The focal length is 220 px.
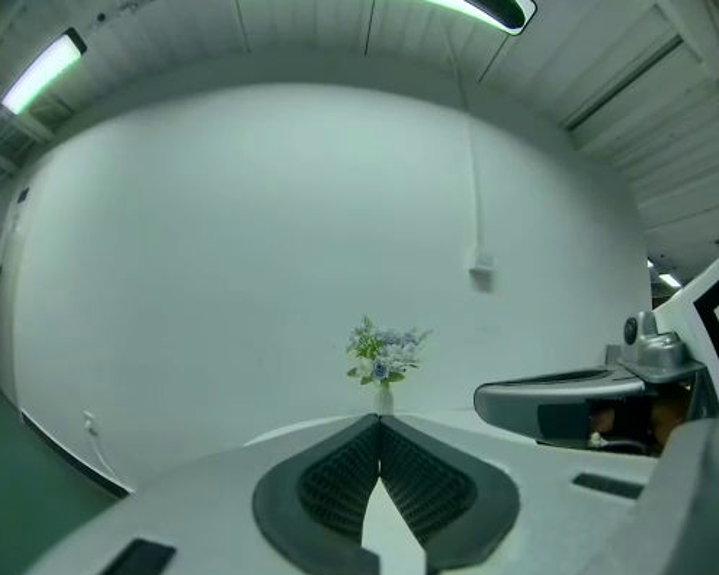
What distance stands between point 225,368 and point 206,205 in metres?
0.616

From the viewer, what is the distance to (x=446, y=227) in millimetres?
817

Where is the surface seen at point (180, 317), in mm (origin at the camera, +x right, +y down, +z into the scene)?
(-653, 93, 680)

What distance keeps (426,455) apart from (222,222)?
91.9cm

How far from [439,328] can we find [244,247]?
0.755m

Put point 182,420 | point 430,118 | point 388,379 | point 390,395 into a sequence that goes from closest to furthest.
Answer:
point 388,379, point 390,395, point 182,420, point 430,118

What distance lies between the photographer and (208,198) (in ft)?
2.485

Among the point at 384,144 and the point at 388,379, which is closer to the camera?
the point at 388,379

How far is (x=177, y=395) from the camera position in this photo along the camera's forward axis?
0.631 meters

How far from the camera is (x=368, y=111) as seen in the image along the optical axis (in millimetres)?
882

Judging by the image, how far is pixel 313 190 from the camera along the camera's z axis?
79.3 centimetres

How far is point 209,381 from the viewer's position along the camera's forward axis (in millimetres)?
653

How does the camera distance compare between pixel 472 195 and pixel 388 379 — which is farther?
pixel 472 195

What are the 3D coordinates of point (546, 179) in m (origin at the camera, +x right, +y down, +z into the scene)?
(1.035, -0.645, 0.942)

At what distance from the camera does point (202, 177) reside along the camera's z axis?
76.9 centimetres

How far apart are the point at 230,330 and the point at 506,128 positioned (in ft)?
5.505

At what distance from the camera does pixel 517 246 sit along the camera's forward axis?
0.840m

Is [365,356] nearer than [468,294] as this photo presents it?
Yes

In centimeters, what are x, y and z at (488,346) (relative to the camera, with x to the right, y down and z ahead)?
(50.5, 22.3, 75.2)

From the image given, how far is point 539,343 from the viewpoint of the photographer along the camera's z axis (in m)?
0.773

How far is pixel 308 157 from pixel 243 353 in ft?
2.539

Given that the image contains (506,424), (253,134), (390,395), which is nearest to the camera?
(506,424)

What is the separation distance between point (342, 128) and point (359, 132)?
0.077 meters
